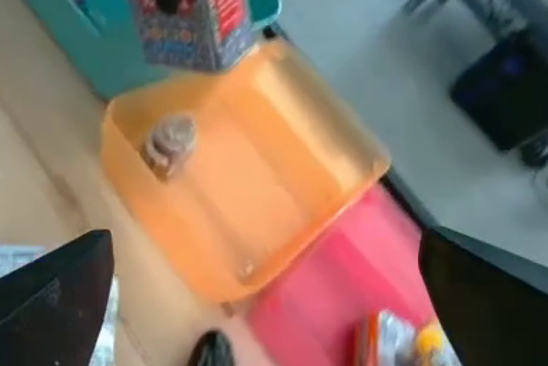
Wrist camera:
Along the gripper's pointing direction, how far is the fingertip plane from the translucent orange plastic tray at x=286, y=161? 39.0 cm
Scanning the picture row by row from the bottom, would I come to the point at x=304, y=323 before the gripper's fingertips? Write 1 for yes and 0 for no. 1
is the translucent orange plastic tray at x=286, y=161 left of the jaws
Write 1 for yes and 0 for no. 0
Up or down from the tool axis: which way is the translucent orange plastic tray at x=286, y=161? down
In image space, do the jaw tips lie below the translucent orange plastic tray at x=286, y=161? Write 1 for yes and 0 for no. 1
